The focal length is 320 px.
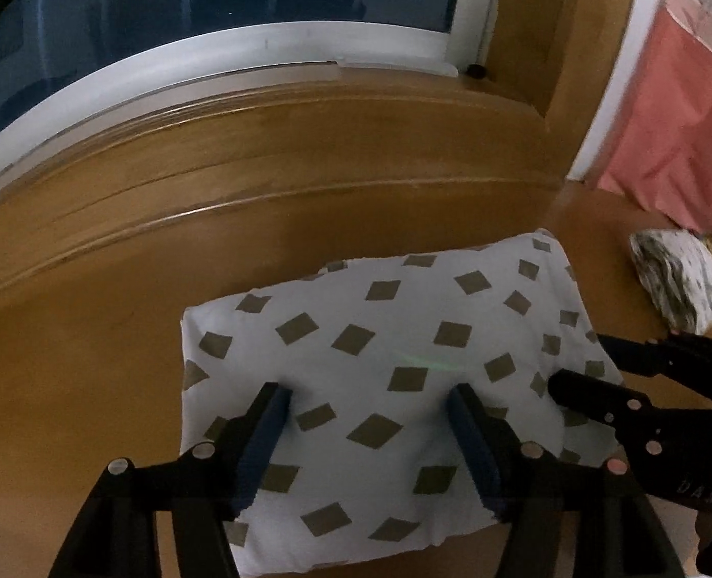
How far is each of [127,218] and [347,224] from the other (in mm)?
209

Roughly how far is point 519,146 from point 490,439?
1.094ft

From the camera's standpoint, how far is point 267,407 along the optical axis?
110mm

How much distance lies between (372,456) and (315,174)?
0.234 m

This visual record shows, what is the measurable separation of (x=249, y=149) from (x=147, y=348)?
0.172 meters

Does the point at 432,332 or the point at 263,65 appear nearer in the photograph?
the point at 432,332

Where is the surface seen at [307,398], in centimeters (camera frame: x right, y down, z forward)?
(-2.2, 4.8, 13.3)

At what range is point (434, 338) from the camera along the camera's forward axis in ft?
0.479

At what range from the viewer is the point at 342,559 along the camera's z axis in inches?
3.74

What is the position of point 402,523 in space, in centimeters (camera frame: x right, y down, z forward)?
(1.8, 9.7, 10.3)

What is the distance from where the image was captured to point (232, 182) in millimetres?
248

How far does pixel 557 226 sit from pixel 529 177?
0.256ft

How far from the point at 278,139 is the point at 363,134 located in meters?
0.073

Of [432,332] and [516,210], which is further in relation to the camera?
[516,210]

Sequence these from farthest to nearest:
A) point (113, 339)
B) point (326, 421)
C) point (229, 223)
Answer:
point (229, 223) > point (113, 339) > point (326, 421)

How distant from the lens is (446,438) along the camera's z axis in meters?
0.122

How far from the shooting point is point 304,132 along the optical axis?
0.772 ft

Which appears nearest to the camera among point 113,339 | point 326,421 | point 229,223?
point 326,421

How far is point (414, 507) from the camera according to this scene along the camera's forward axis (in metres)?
0.106

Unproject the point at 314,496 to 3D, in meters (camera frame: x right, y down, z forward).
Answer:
(-0.018, 0.084, 0.107)

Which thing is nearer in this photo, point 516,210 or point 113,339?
point 113,339

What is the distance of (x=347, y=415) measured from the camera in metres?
0.128

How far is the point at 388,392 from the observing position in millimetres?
133
